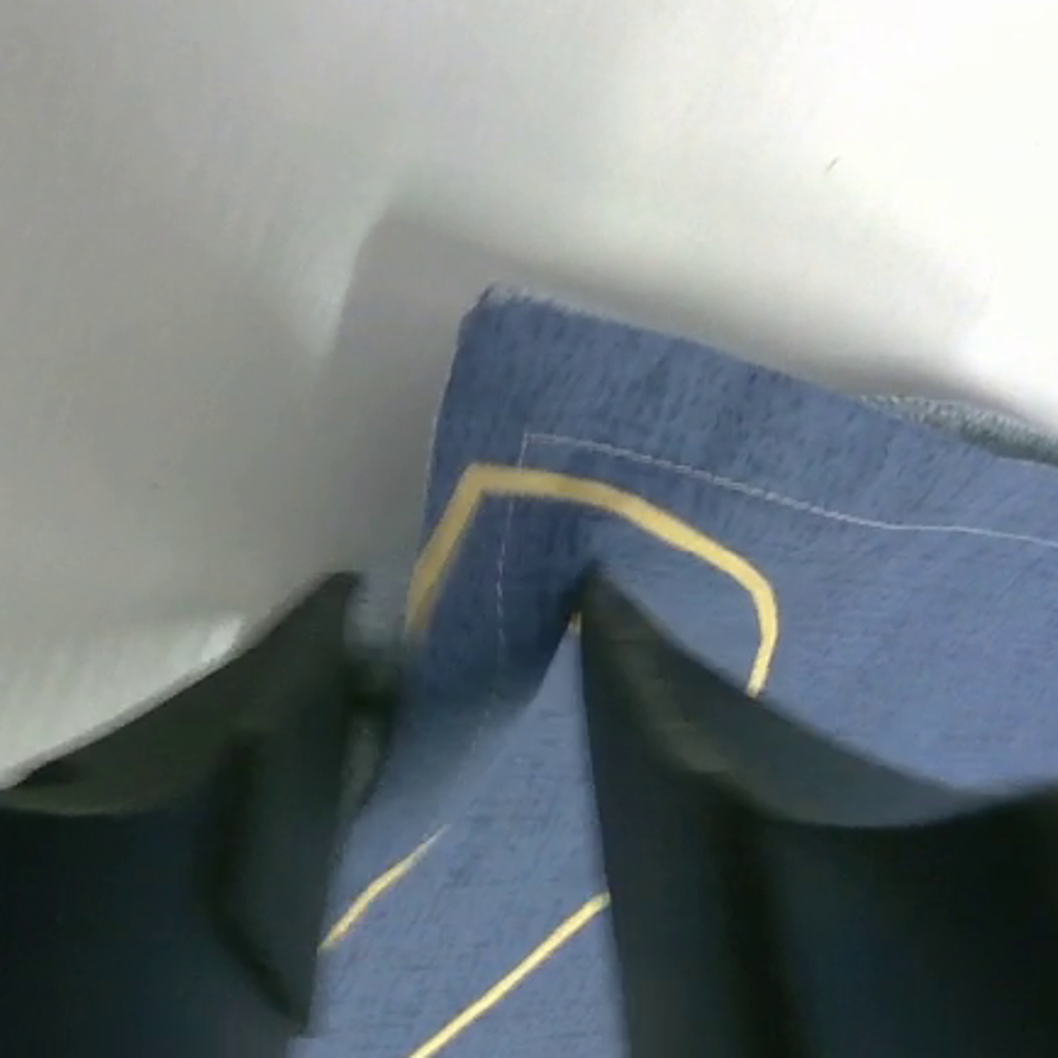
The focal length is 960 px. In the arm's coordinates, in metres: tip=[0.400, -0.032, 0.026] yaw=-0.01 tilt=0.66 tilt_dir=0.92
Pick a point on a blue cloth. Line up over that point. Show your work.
Blue cloth: at (990, 620)
Where the gripper would land: (457, 589)
Error right in the image ≈ 0.133 m
Error up in the image ≈ -0.038 m
Image right, in the arm's axes = (cos(yaw), sin(yaw)) = (cos(-0.01), sin(-0.01)) = (1.000, -0.010)
Image up, in the arm's axes = (-sin(yaw), cos(yaw)) = (0.010, 1.000)
Move = error right × image right + error up × image up = 0.133 × (1.000, -0.010) + (-0.038) × (0.010, 1.000) = (0.133, -0.039) m
New position = tip + move = (0.400, -0.032) + (0.133, -0.039) = (0.533, -0.071) m
Length of the move = √(0.133² + (-0.039)²) = 0.139 m
Lined up to begin with (within 0.02 m)? 0.139 ≥ 0.02, so no
